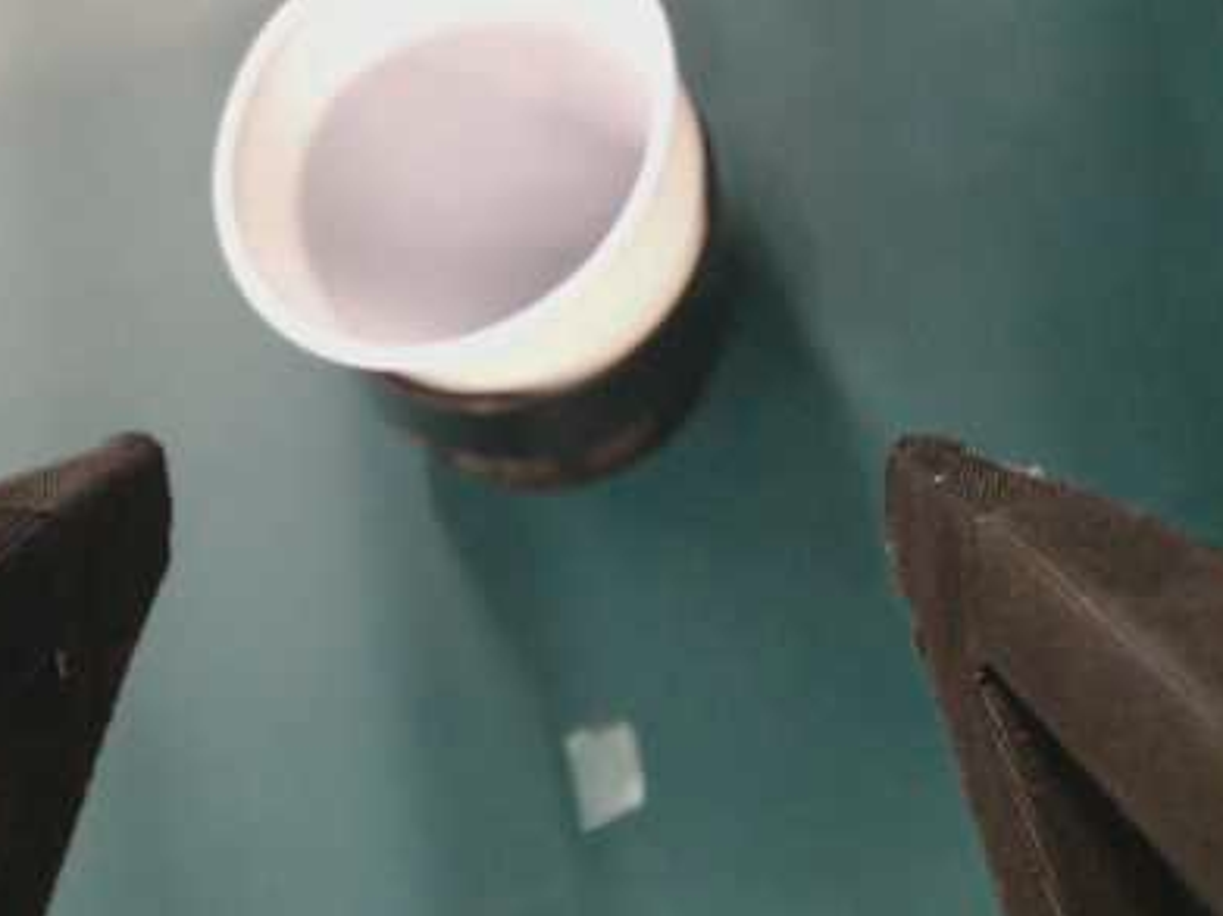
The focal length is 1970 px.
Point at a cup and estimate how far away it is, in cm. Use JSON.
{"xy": [467, 179], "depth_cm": 34.8}
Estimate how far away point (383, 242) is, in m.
0.338
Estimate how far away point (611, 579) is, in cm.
36.8
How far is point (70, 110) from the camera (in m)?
0.410
